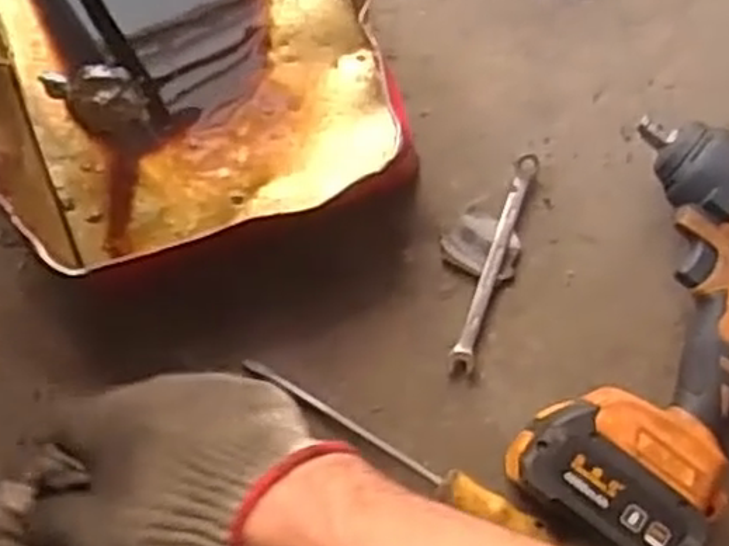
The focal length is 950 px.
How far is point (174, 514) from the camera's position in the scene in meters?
0.364

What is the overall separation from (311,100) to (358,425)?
0.201 meters

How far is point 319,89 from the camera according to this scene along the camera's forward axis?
60.0cm

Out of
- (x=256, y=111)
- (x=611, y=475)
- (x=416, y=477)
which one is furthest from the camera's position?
(x=256, y=111)

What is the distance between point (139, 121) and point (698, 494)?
39.8 cm

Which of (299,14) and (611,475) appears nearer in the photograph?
(611,475)

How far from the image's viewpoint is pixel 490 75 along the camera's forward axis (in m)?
0.595

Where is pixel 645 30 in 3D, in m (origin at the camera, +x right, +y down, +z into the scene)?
(0.182, -0.158, 0.600)

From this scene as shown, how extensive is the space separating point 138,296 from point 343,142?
15.4cm

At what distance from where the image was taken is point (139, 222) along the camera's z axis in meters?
0.595

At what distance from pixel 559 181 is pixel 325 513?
31.9 centimetres

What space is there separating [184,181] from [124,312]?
3.40 inches

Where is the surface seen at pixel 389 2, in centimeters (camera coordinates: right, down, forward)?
(1.7, -17.3, 61.1)

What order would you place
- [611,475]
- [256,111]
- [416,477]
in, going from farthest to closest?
[256,111] > [416,477] > [611,475]

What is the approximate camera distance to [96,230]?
0.596 meters

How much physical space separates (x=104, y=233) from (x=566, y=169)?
284 millimetres

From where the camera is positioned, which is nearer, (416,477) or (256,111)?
(416,477)

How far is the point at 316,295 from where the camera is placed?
585mm

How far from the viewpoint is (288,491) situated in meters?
0.349

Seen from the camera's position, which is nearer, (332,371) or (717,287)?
(717,287)

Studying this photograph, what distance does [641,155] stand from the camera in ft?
1.902

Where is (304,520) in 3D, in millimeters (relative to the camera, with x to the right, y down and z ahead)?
(-21, 86, 337)

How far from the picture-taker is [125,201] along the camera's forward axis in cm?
60.0
